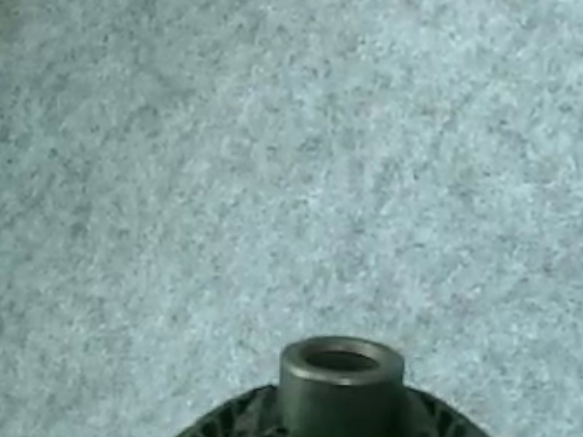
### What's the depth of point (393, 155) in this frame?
About 22.4 centimetres from the camera.

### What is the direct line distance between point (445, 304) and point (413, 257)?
Roughly 1.7 centimetres in a straight line.

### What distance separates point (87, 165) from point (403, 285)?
~13.3 centimetres

